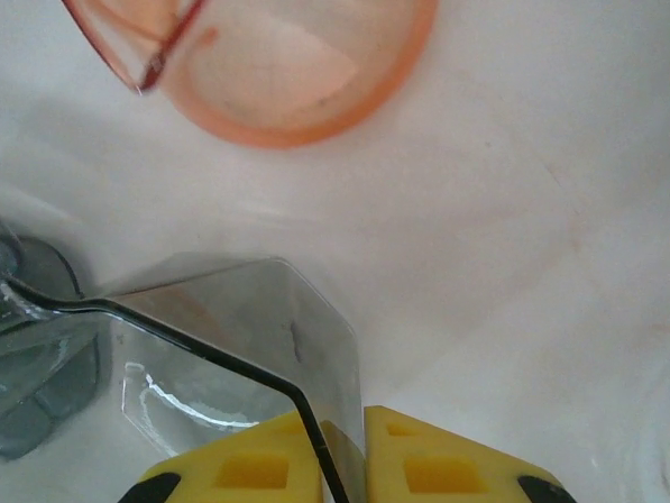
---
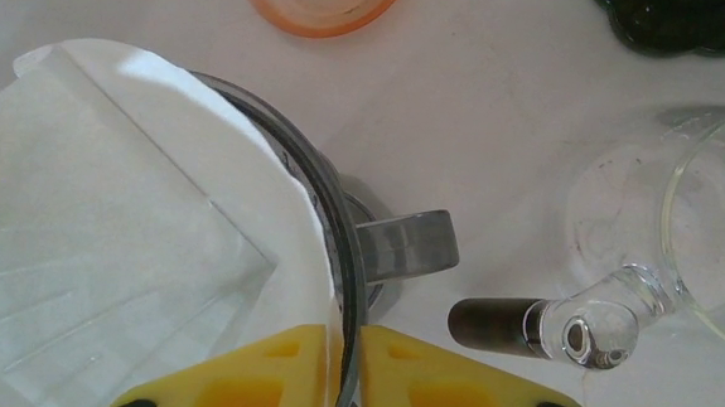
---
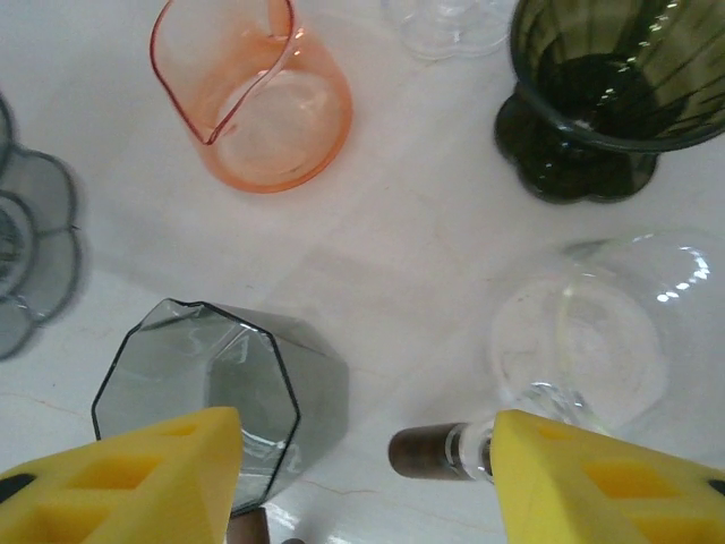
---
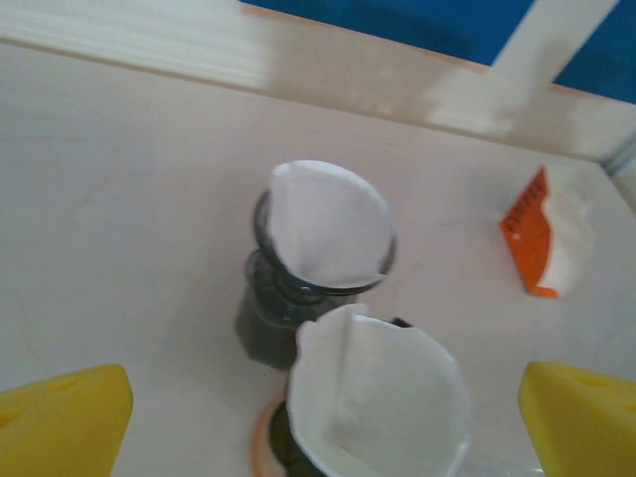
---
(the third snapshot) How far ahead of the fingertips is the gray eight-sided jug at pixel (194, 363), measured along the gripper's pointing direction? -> roughly 6.5 cm
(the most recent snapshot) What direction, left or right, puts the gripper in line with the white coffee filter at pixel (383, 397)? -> right
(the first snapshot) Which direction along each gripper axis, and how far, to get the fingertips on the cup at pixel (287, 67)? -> 2.2 cm left, 6.6 cm up and 10.6 cm forward
